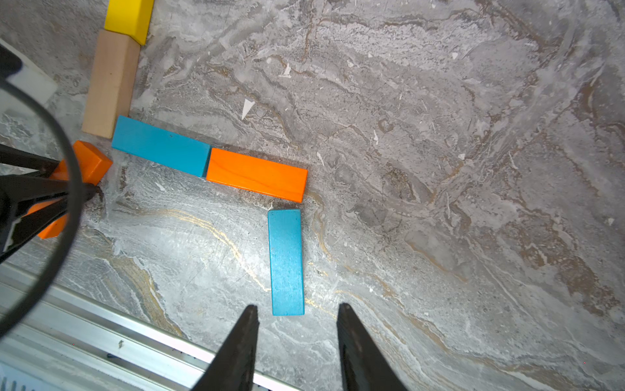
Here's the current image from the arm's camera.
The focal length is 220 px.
> How long is the orange block seen at <237, 170>? Answer in a sentence.
The real-world length of the orange block seen at <237, 170> comes to approximately 3.6 in.
> the orange block seen at <237, 170>, width
Answer in a sentence.
To fit around the orange block seen at <237, 170>, the fingers should spread 1.1 in.
> How wide is the blue block seen at <140, 139>, so I know how far to open the claw? Answer in a sentence.
Width-wise, the blue block seen at <140, 139> comes in at 1.1 in.
> I'm wondering how far the blue block seen at <140, 139> is from the tan block seen at <116, 60>. Answer in a sentence.
The estimated distance from the blue block seen at <140, 139> to the tan block seen at <116, 60> is 2.9 in.
> Report the longest visible dimension of the blue block seen at <140, 139>. Answer in a sentence.
The estimated length of the blue block seen at <140, 139> is 3.7 in.
